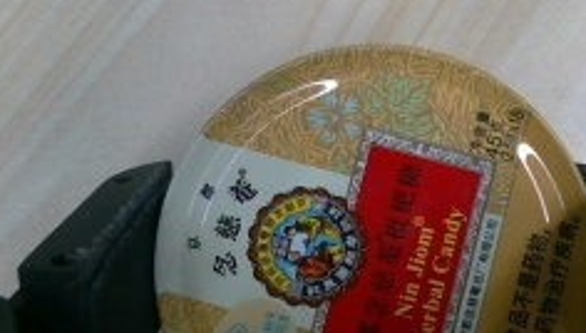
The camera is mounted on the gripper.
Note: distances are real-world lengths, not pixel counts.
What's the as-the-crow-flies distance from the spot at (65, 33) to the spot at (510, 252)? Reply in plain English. Straight-line distance, the spot at (65, 33) to the spot at (510, 252): 0.111 meters.
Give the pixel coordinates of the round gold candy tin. (378, 257)
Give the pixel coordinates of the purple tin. This image doesn't seem to have a purple tin in it.
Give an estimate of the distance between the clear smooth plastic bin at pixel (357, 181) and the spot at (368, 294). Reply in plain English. I can't answer that: there isn't a clear smooth plastic bin in the photo.
